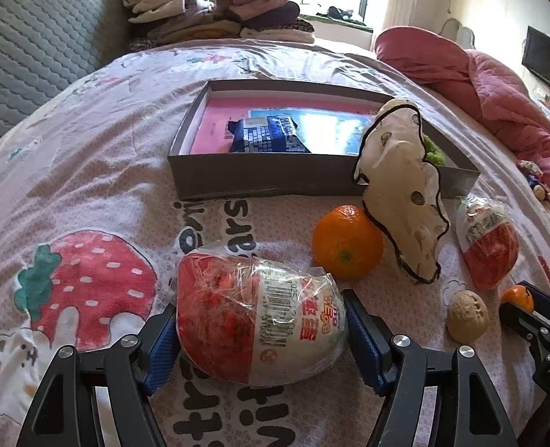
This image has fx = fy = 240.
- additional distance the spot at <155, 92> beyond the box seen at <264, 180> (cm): 15.2
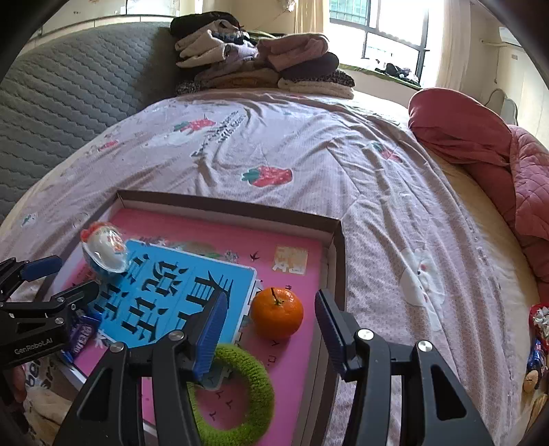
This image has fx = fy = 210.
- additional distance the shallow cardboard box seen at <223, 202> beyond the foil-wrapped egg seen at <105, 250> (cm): 6.7
